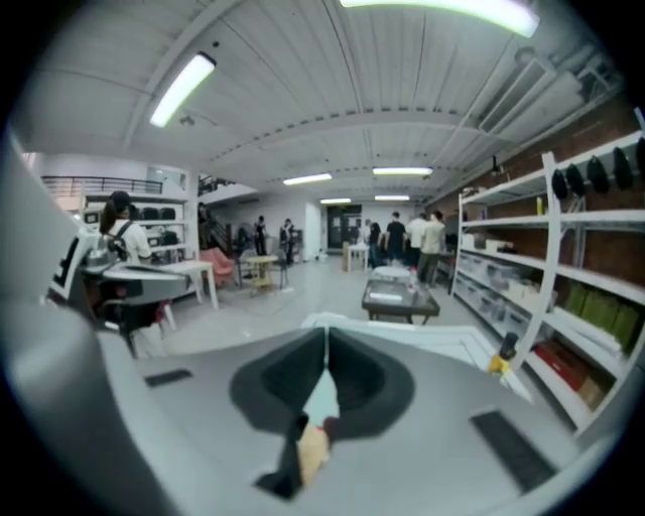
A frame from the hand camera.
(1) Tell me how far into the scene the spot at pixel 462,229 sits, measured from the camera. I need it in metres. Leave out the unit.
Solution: 2.48
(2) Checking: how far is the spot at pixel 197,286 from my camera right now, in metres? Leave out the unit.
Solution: 2.25
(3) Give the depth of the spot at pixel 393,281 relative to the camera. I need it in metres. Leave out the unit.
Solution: 1.63
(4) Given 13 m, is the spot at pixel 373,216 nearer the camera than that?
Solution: Yes
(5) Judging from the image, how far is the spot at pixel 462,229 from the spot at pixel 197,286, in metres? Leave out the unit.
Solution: 5.30
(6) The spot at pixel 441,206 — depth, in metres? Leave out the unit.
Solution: 4.34
